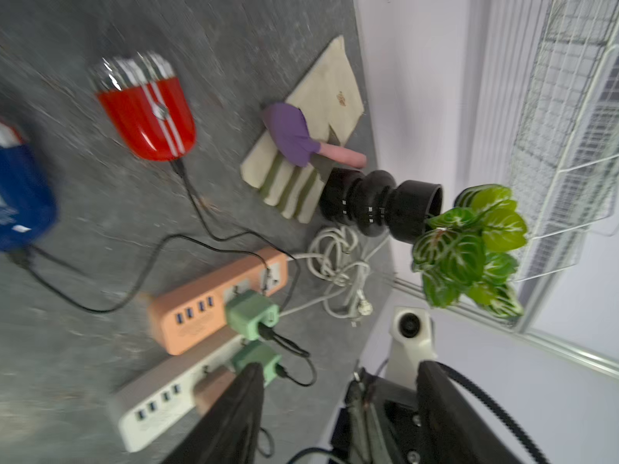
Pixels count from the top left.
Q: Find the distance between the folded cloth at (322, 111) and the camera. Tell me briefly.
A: It's about 37.9 centimeters away.
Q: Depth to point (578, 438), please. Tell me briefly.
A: Around 56.5 centimeters.
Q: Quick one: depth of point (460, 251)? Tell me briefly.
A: About 25.5 centimeters.
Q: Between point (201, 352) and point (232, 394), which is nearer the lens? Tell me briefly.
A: Point (232, 394), it seems.
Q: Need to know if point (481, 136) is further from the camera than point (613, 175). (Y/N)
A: Y
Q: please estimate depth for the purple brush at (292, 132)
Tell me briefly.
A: I'd estimate 34.6 centimeters.
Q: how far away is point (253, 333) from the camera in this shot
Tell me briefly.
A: 28.1 centimeters from the camera.
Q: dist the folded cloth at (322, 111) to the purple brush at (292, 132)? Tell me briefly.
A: 6.7 centimeters
